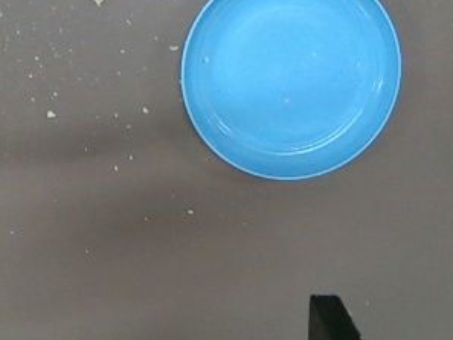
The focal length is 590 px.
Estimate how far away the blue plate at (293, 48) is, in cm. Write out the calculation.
Real size ≈ 19.8 cm
Edge pixels: (182, 70), (400, 70)
Apparent size = 400 − 182 = 218 px
Distance from the camera = focal length × real size ÷ apparent size = 590 × 19.8 ÷ 218 = 53.6 cm
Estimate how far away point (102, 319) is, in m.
0.597
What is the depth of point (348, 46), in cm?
54.5
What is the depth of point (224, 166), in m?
0.571
